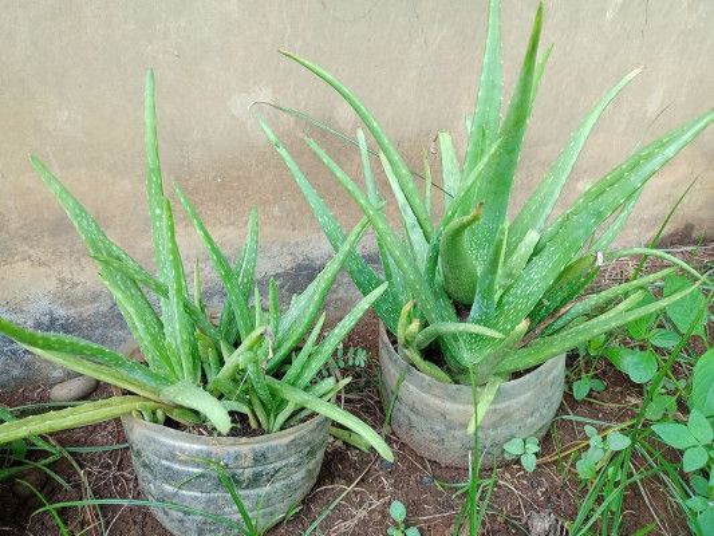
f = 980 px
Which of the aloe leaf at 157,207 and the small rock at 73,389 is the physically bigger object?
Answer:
The aloe leaf
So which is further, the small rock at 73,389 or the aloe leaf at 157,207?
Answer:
The small rock
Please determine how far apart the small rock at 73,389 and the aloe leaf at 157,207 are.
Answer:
43 centimeters
